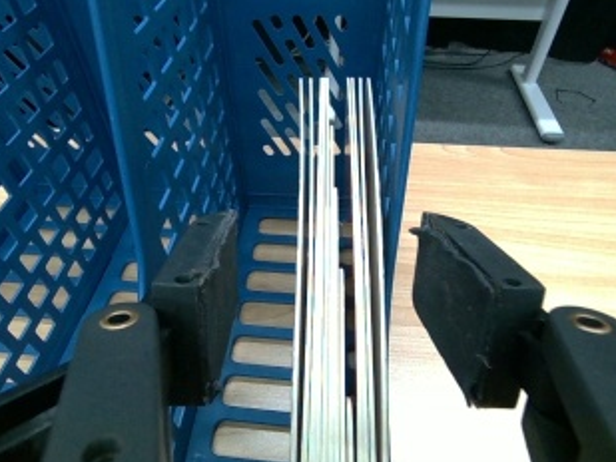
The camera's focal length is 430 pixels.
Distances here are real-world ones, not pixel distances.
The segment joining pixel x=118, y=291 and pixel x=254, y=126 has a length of 0.13 metres.
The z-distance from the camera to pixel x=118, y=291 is 0.26 metres.
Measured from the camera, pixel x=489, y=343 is 0.08 metres away.
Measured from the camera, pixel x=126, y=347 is 0.06 metres away.
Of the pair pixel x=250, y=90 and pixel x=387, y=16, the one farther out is pixel x=250, y=90.
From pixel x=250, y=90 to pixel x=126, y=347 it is 0.20 metres.
